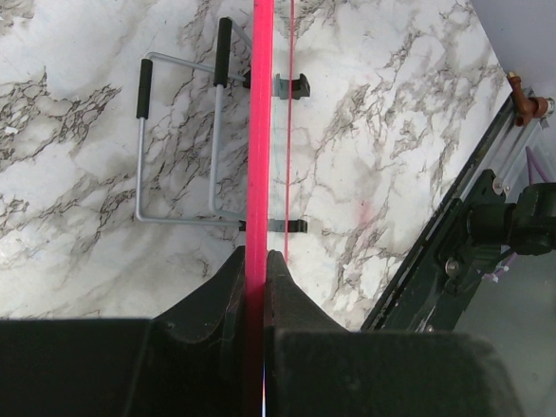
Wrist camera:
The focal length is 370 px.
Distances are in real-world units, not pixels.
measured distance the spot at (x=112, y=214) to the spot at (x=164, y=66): 14.6 centimetres
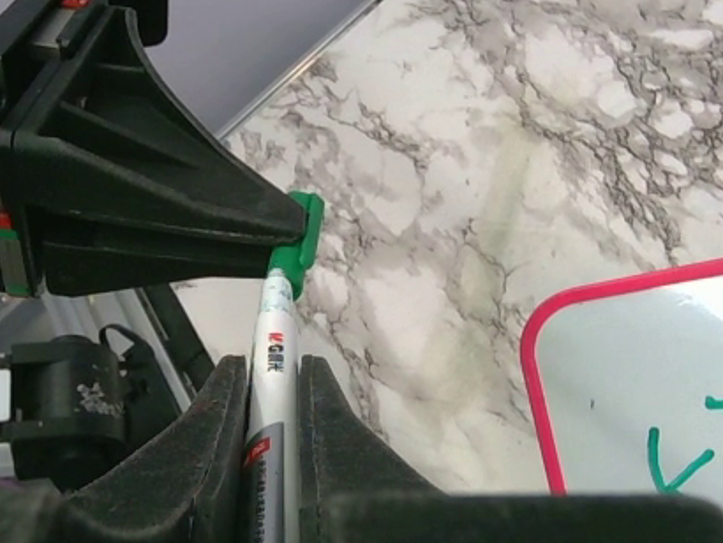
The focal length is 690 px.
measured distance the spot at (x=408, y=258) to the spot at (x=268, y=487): 42.3 centimetres
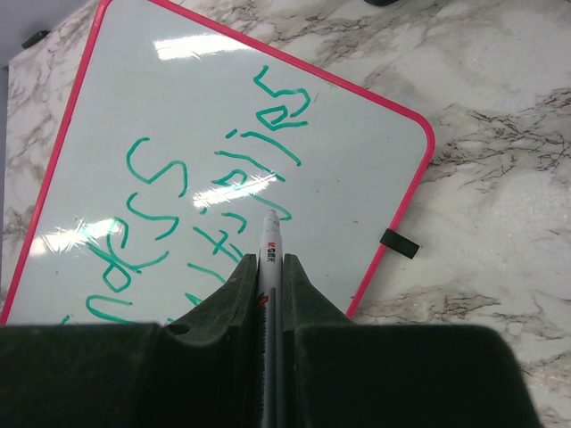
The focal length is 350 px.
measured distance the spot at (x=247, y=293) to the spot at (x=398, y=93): 28.2 centimetres
